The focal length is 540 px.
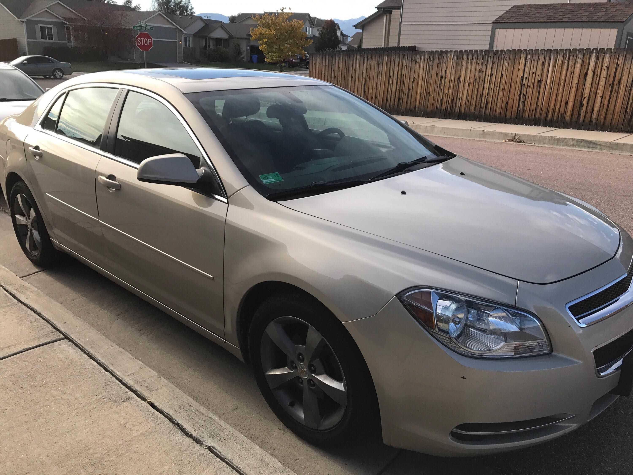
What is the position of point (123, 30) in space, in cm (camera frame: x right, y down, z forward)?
(-1928, -2065, 5362)

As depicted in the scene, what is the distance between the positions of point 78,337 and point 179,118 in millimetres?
1562

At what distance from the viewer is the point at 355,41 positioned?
58188 millimetres

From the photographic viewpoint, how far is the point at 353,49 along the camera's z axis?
769 inches

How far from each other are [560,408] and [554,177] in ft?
21.7

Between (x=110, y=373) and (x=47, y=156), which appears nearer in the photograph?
(x=110, y=373)

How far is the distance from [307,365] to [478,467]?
2.94ft

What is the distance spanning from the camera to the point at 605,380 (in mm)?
2098

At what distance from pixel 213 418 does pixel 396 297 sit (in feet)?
4.13

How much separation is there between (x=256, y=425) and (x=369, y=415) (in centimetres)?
72

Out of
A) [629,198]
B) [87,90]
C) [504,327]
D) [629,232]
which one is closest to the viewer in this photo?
[504,327]

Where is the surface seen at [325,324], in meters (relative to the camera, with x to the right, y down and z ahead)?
(0.04, 0.36, 2.22)

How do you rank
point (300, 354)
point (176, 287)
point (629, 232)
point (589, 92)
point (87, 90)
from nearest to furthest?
point (300, 354) < point (176, 287) < point (87, 90) < point (629, 232) < point (589, 92)

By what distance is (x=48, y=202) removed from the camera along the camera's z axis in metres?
4.03

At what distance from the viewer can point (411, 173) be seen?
306cm

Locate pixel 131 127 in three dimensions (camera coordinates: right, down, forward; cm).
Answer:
(-114, -68, 333)

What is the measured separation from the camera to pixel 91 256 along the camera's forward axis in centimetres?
377

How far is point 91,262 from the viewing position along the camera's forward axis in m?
3.81

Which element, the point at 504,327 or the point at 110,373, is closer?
the point at 504,327

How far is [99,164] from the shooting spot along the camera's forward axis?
3441 mm

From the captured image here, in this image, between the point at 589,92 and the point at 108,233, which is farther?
the point at 589,92

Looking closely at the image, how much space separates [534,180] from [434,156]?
15.7 feet

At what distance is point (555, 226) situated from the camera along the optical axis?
252cm
